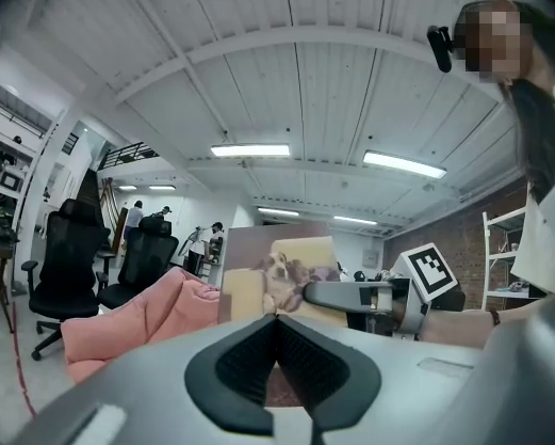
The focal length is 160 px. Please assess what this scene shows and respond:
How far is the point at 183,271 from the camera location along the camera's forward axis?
89.7 centimetres

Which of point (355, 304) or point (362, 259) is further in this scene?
point (362, 259)

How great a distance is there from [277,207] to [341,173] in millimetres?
2588

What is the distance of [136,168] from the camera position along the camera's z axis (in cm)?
397.0

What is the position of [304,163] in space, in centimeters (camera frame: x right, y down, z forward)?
(49.7, -110.9, 294.6)

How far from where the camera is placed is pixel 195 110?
2098 millimetres

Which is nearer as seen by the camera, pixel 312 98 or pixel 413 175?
pixel 312 98

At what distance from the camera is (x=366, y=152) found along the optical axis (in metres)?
1.899

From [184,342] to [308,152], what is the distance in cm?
301.7

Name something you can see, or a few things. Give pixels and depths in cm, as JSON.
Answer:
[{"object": "book", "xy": [267, 271], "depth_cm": 20.1}, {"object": "chair", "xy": [150, 310], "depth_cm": 63.2}]

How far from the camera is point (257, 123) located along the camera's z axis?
7.422 feet

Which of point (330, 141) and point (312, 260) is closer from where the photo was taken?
point (312, 260)

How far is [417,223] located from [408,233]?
47.9 centimetres

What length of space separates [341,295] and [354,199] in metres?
4.320

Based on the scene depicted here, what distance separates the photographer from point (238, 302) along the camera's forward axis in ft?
0.598

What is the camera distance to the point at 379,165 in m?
2.614

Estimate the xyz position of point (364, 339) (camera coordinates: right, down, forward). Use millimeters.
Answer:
(46, 60, 65)

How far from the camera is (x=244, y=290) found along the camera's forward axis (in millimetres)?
190
